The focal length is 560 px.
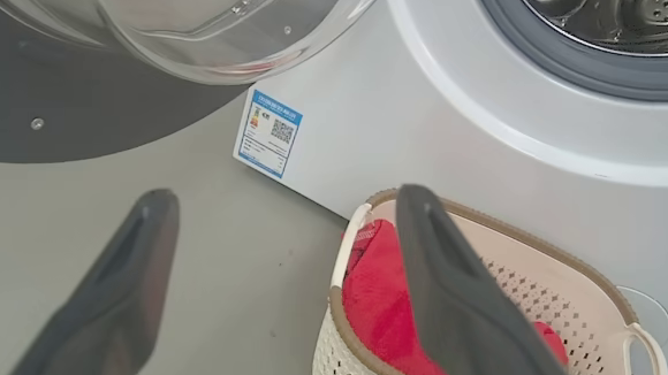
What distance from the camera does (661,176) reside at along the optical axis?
526mm

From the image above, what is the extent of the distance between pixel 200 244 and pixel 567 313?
38.8cm

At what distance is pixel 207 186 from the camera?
0.639 metres

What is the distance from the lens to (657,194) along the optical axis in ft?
1.730

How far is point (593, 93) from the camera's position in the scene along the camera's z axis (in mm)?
524

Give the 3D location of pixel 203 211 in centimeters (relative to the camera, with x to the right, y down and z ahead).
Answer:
(-14.5, 2.6, 61.5)

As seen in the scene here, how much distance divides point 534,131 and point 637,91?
0.093 meters

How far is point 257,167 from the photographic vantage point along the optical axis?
681 mm

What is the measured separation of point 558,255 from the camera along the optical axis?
58.8cm

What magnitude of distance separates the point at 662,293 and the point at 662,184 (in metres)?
0.119

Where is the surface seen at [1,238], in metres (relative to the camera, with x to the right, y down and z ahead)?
(-0.312, 0.049, 0.504)

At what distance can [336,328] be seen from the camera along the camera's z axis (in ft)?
1.608

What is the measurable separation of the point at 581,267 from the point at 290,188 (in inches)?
12.88

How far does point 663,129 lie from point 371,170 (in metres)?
0.281

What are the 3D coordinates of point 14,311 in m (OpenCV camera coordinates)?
(-0.278, 0.108, 0.470)

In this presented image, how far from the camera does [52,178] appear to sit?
56.0 cm

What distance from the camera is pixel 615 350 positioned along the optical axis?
23.26 inches

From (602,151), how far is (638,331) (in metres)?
0.181
